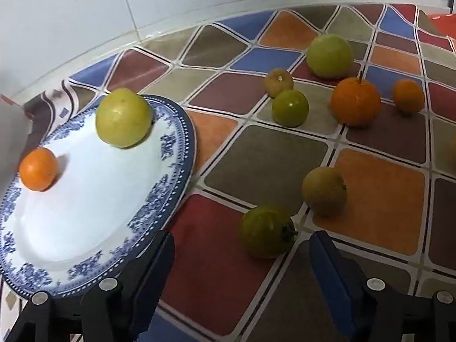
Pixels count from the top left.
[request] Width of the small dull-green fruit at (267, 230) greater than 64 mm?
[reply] No
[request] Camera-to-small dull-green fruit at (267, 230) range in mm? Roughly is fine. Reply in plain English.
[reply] Somewhere near 116 mm.
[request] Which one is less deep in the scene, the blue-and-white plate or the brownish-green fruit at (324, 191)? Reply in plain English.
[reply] The brownish-green fruit.
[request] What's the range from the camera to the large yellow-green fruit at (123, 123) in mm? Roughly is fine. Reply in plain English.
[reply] Roughly 185 mm from the viewpoint.
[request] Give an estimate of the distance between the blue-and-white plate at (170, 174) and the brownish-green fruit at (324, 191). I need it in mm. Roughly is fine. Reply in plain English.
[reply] Looks like 99 mm.
